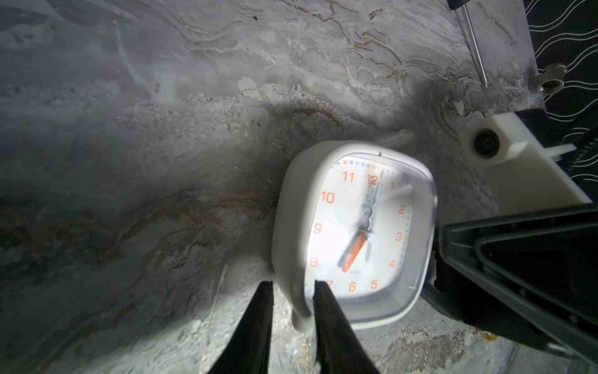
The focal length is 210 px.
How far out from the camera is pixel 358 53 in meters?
0.18

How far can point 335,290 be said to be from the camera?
0.397 ft

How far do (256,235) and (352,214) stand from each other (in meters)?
0.06

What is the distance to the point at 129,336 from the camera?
0.315 feet

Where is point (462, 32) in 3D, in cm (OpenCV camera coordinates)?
(21.5, -17.2, 26.6)

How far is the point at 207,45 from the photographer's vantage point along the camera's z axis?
123 millimetres

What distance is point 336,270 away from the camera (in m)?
0.12

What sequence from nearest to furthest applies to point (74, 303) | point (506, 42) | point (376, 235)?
point (74, 303) → point (376, 235) → point (506, 42)

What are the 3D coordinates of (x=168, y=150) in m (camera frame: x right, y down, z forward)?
(-0.066, -0.013, 0.109)

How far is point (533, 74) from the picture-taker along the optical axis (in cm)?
36.9

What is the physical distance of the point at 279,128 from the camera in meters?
0.14

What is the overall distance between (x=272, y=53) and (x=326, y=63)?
4.4cm

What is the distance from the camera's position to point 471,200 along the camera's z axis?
0.24m

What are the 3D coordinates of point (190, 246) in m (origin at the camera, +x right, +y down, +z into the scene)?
(-0.055, 0.034, 0.110)

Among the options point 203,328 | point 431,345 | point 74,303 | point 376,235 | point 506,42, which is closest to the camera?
point 74,303

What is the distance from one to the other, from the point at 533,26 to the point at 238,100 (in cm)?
62.5

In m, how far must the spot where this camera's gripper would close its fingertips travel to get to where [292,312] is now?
0.05

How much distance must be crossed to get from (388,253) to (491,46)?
0.36 m

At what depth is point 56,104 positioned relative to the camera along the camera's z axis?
0.09 meters

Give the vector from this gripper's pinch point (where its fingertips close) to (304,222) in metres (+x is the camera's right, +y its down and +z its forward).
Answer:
(0.004, -0.032, -0.003)

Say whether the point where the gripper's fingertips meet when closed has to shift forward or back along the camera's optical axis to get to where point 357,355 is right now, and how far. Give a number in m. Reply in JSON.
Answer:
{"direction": "back", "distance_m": 0.038}

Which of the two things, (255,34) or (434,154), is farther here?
(434,154)

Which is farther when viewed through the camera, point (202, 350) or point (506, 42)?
point (506, 42)

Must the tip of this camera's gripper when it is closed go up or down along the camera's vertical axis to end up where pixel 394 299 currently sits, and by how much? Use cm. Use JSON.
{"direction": "down", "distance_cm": 2.2}

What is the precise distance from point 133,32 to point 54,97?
0.150 ft

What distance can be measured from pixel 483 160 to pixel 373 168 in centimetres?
10.9

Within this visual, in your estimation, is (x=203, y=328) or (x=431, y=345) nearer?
(x=203, y=328)
